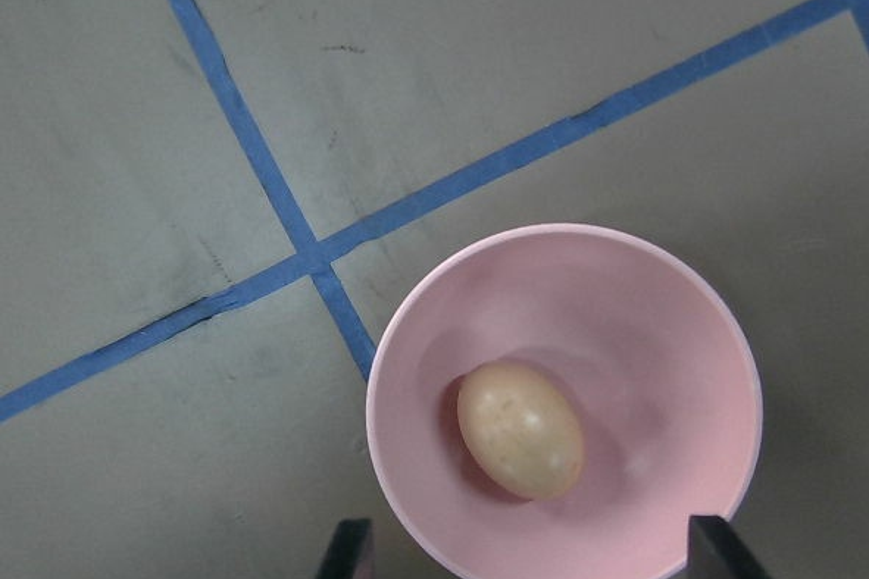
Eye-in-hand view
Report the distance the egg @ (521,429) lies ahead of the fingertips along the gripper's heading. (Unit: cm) 8.6 cm
